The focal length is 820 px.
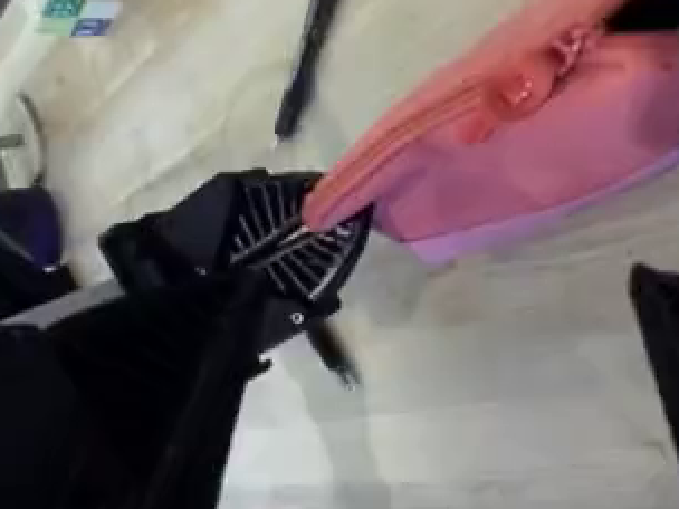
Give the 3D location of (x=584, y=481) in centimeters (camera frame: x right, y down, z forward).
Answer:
(12.5, 11.6, 41.2)

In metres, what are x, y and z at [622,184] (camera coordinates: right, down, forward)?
(0.116, -0.029, 0.324)

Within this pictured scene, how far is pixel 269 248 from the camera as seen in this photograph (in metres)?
0.414

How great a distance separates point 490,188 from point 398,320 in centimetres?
17.9

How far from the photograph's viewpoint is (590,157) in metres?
0.296

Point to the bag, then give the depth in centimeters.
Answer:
[572, 103], 27.1 centimeters

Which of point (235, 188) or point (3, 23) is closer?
point (235, 188)

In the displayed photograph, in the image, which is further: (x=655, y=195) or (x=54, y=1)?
(x=54, y=1)

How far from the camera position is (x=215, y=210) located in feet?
1.358

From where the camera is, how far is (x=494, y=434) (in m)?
0.457

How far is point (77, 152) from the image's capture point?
0.864 m

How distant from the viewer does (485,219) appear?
36.8 centimetres

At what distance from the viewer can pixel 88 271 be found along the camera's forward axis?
2.963ft

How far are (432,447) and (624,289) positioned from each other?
18.6 cm

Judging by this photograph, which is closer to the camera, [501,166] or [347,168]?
[501,166]

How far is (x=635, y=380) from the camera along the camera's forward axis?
0.373m

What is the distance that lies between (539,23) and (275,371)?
40.6 centimetres
